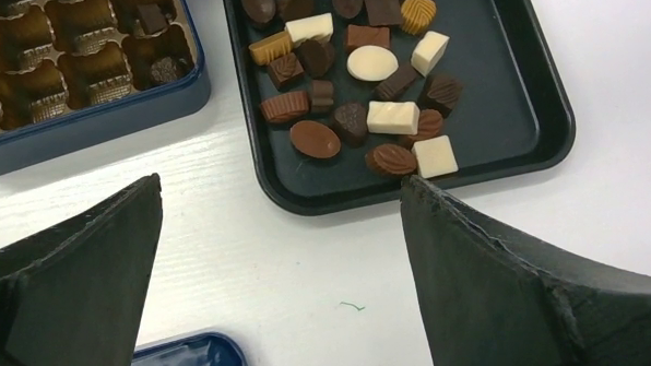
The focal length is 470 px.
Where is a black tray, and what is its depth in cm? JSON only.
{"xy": [510, 130], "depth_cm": 36.9}
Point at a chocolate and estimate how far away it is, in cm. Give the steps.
Pixel: (315, 140)
Edge pixels: (290, 131), (340, 148)
Span in pixels = √((340 − 290)² + (148 − 131)²) = 53 px
Physical span ≈ 3.8 cm
Depth = focal length × physical span / span in pixels = 470 × 3.8 / 53 = 33.7 cm
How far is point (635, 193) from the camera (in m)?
0.361
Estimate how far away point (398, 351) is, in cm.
31.8
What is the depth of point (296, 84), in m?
0.364
